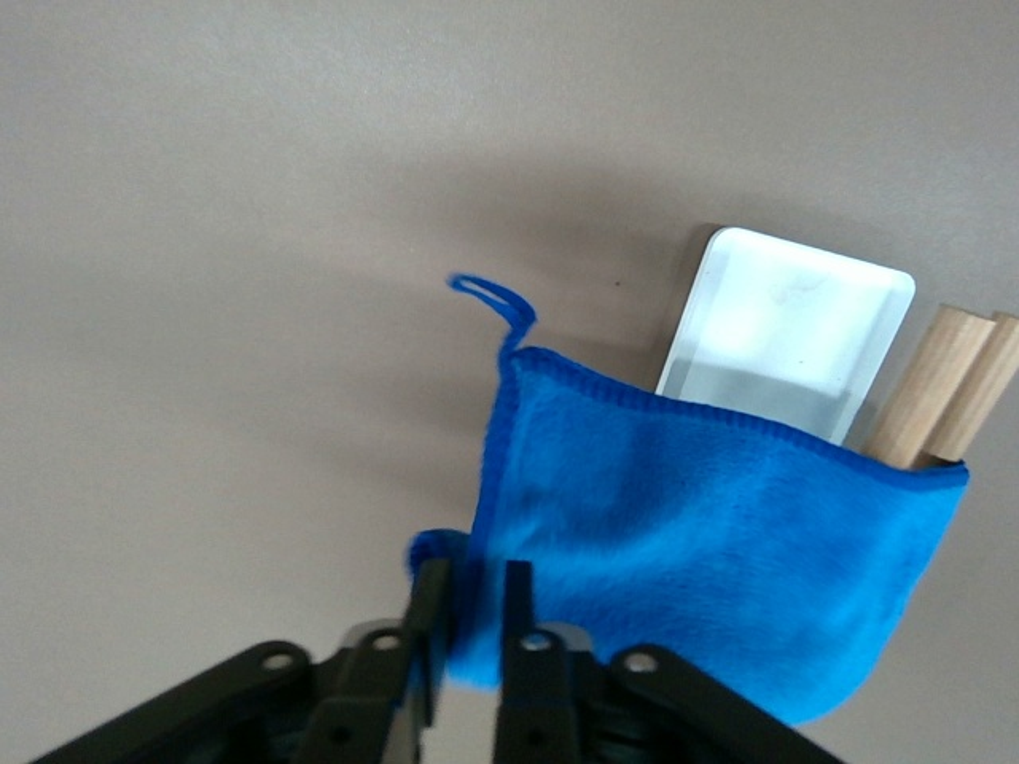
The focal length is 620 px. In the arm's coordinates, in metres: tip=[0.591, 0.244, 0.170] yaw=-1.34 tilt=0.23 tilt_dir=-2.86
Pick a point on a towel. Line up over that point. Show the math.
Towel: pixel (712, 534)
Going straight down, the gripper lands at: (475, 622)
Error right in the picture ≈ 0.072 m
Error up in the picture ≈ 0.008 m
Picture right, in the arm's axes = (cos(yaw), sin(yaw)) = (cos(-1.34), sin(-1.34)) = (0.229, -0.973)
Picture up, in the arm's axes = (-sin(yaw), cos(yaw)) = (0.973, 0.229)
Move = error right * picture right + error up * picture up = 0.072 * (0.229, -0.973) + 0.008 * (0.973, 0.229) = (0.024, -0.068) m
New position = tip + move = (0.591, 0.244) + (0.024, -0.068) = (0.615, 0.176) m
Length of the move = sqrt(0.024^2 + (-0.068)^2) = 0.072 m
Already lined up (within 0.02 m)? 0.072 >= 0.02, so no
